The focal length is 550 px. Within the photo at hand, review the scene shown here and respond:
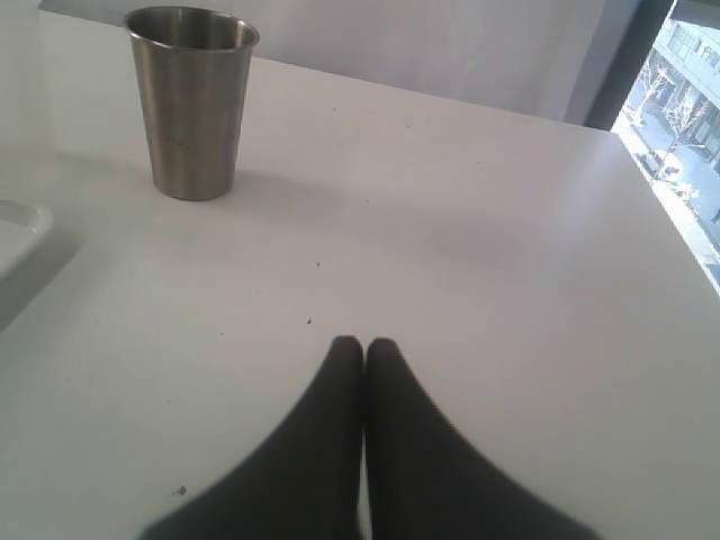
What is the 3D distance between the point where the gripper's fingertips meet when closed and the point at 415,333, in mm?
251

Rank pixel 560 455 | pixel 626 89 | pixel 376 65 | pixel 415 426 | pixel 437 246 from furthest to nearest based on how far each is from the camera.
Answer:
1. pixel 626 89
2. pixel 376 65
3. pixel 437 246
4. pixel 560 455
5. pixel 415 426

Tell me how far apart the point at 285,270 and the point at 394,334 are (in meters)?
0.092

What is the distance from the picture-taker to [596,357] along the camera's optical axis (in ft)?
1.241

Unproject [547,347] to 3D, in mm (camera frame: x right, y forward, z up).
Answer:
(128, 378, -70)

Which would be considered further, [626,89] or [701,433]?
[626,89]

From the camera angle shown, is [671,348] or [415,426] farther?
[671,348]

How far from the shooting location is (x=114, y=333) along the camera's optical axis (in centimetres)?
32.5

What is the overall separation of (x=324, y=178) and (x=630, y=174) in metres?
0.363

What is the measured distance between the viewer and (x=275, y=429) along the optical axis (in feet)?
0.951

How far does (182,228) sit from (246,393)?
159mm

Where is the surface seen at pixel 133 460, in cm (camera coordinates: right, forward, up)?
(-10.7, 26.6, -10.3)

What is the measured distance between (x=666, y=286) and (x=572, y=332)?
0.415 feet

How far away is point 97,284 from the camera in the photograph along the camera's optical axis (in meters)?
0.355

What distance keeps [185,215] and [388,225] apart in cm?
16.4

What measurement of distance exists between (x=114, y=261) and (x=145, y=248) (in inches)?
0.92

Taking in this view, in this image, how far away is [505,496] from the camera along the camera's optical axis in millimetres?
65

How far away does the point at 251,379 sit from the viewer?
12.39 inches

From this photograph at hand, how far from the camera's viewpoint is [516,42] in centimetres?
74.3

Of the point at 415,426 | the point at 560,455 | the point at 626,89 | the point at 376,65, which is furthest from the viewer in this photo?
the point at 626,89

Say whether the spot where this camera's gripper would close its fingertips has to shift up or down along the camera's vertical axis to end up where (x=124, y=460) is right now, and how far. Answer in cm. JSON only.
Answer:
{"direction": "down", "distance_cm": 6.9}

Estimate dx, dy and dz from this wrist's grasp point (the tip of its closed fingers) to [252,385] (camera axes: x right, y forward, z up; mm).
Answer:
(-61, 192, -46)

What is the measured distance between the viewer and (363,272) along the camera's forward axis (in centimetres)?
41.0

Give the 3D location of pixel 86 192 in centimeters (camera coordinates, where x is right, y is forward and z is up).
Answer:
(-21.0, 43.1, 3.9)

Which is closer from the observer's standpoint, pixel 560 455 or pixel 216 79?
pixel 560 455

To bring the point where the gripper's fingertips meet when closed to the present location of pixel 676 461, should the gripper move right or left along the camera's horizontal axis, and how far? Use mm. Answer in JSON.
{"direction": "right", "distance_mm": 179}

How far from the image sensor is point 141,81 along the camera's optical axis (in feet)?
1.250
